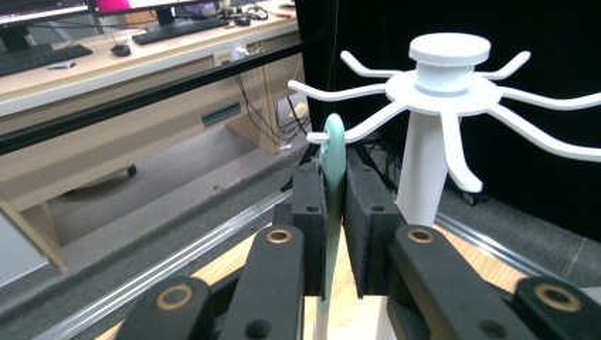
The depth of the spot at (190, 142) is 2.12 metres.
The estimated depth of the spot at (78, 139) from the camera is 1.18 metres.
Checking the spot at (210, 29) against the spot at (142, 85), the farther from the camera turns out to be the spot at (210, 29).
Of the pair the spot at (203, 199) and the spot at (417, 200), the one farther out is the spot at (203, 199).
